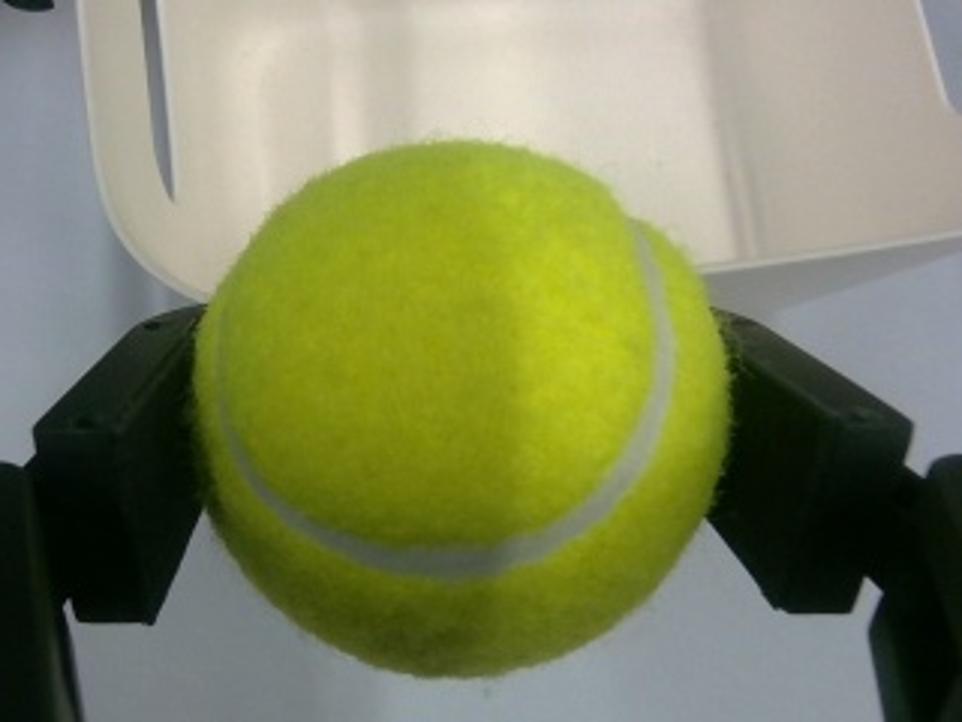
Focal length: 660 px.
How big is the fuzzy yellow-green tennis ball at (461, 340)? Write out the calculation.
Physical span ~ 6.3 cm
Edges: (461, 142), (461, 675)
Apparent span = 675 - 142 = 533 px
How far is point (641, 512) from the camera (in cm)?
7.1
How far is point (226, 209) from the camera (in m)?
0.27
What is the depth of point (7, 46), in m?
0.30
